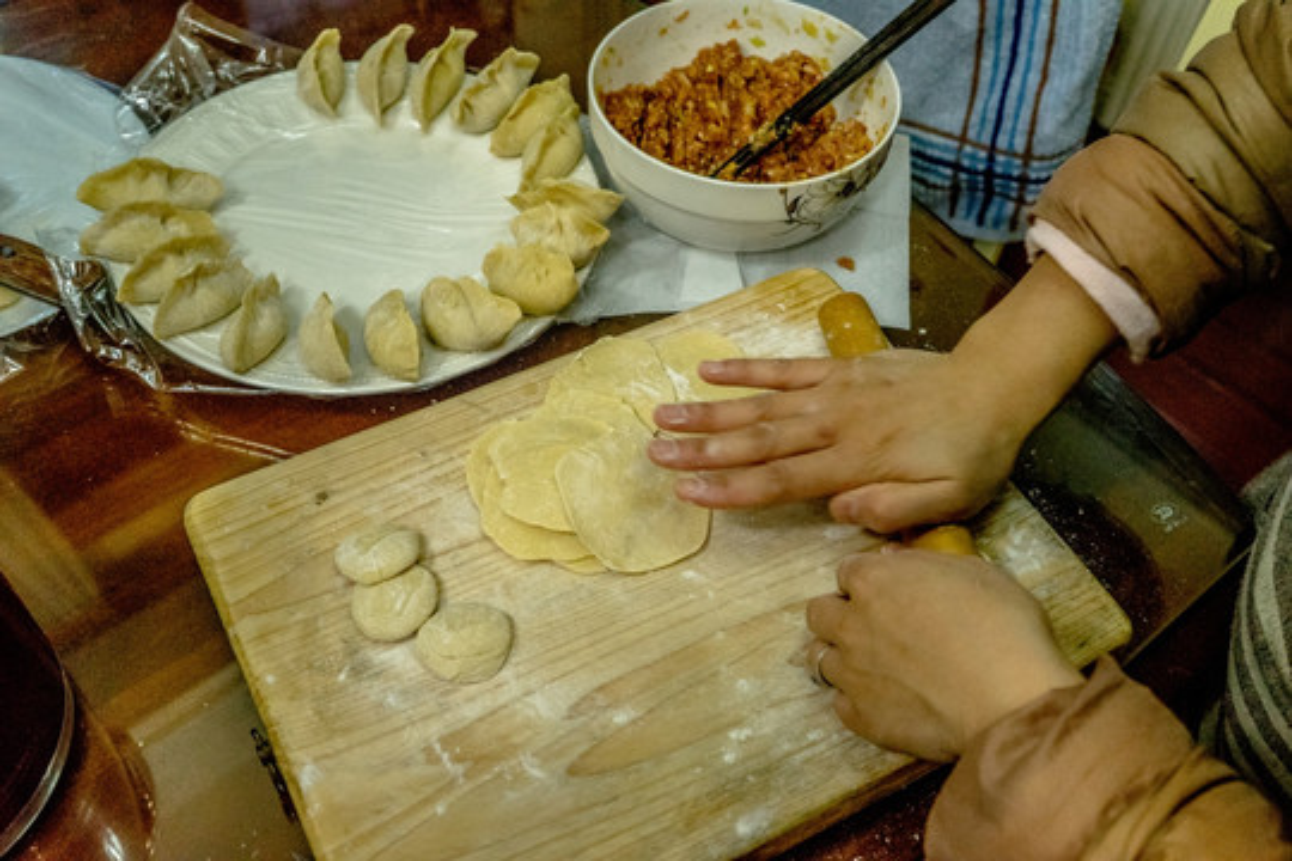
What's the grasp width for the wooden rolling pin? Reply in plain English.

3cm wide.

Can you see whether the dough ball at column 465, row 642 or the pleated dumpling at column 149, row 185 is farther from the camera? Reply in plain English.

Probably the pleated dumpling.

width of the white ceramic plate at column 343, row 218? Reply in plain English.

I'd say 28cm.

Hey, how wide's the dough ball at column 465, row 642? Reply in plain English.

4cm, roughly.

